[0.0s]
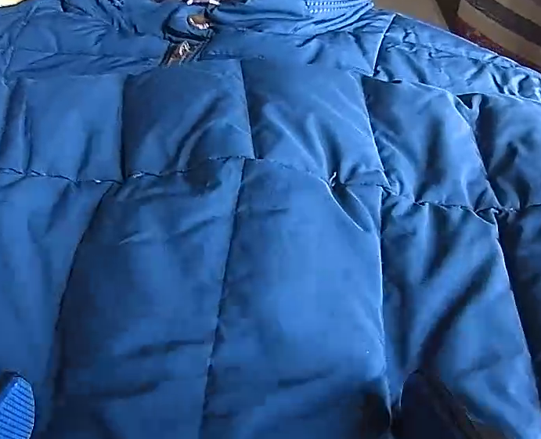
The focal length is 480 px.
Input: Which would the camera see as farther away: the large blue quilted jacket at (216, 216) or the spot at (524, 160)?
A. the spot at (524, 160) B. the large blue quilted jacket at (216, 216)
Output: A
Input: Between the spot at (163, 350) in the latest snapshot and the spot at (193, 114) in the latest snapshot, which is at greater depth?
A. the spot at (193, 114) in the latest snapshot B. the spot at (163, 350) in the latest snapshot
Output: A
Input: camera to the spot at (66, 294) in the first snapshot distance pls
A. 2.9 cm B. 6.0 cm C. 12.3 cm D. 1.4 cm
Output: C
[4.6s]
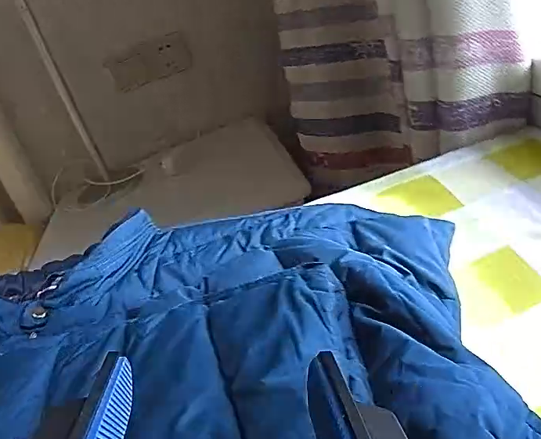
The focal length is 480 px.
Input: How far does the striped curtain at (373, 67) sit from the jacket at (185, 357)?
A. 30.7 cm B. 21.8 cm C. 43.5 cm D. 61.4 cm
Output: D
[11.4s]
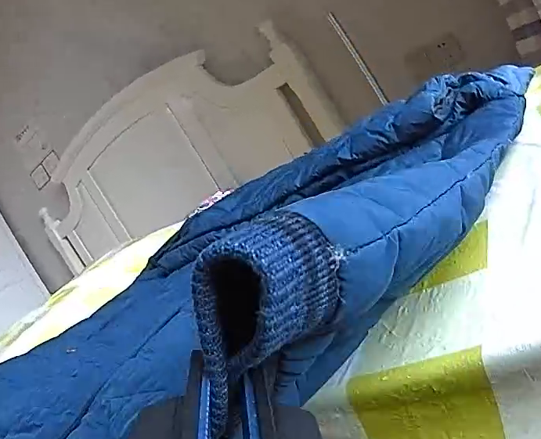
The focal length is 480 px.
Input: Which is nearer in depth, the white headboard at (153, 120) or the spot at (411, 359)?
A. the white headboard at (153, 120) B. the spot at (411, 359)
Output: B
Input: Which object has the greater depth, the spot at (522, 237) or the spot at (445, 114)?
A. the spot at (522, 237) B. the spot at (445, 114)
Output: B
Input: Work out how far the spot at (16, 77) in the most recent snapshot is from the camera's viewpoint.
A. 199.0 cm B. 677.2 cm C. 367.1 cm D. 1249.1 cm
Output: A
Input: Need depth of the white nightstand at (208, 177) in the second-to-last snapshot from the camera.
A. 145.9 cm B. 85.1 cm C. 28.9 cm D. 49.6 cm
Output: B
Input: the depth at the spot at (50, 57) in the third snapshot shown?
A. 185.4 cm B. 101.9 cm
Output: A
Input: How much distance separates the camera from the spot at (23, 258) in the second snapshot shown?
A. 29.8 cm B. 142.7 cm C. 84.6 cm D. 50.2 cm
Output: C
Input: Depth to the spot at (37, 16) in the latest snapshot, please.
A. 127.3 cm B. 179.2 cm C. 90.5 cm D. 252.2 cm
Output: B
